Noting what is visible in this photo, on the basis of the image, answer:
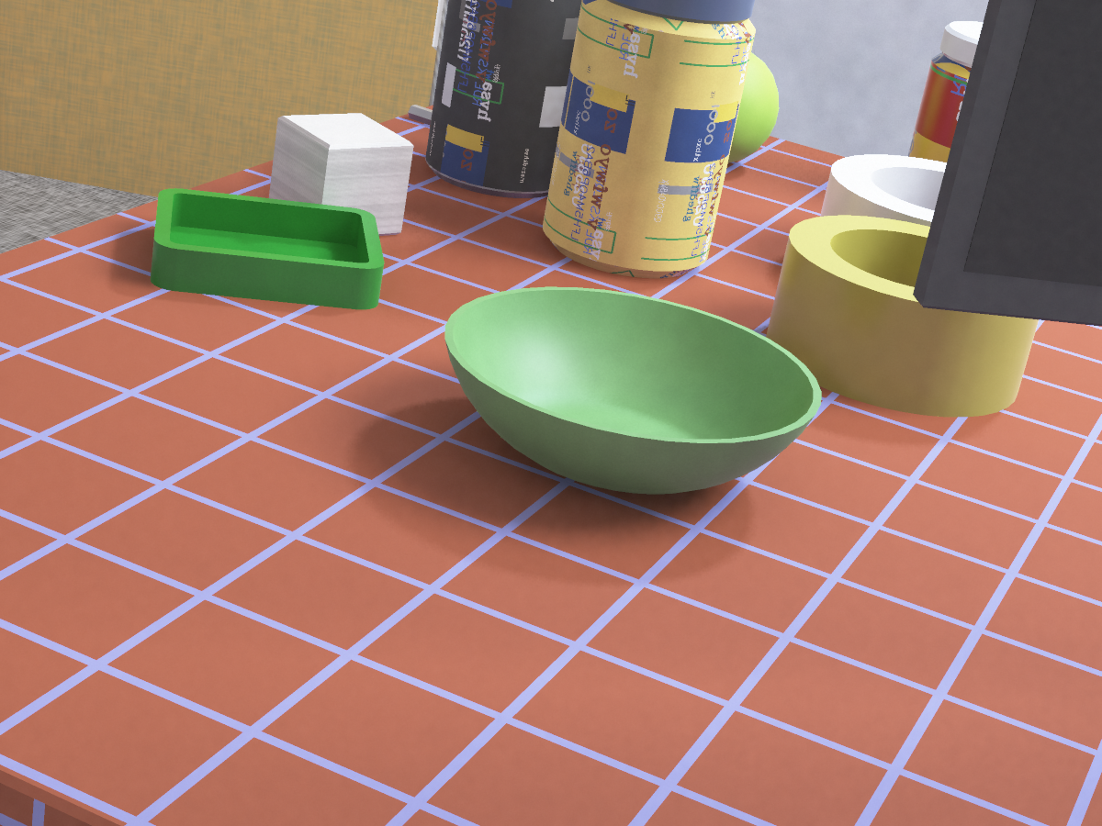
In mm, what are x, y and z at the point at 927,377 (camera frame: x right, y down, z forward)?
(154, -14, 797)

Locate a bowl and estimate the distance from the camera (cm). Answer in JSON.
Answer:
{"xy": [628, 387], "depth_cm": 75.4}

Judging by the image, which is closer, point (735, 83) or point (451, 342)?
point (451, 342)

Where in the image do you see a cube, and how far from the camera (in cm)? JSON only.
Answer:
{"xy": [342, 165], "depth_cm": 86.4}

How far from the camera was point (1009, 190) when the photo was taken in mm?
516

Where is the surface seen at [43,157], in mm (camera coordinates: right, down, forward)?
(-935, -471, 3583)

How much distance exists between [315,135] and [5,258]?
0.151 metres

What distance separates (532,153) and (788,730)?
47.0 cm

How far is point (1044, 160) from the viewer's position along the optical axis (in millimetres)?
514

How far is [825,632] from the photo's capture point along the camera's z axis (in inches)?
24.38

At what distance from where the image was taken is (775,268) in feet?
3.111

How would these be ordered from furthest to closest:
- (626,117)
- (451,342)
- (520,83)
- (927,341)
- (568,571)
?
1. (520,83)
2. (626,117)
3. (927,341)
4. (451,342)
5. (568,571)

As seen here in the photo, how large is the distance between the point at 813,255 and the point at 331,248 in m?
0.211

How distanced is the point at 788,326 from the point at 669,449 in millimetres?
200

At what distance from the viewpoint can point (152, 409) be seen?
68.6 cm

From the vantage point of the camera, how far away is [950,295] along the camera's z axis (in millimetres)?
527

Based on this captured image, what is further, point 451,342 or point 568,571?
point 451,342

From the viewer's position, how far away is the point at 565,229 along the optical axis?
35.46 inches

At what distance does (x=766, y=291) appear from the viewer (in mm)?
914
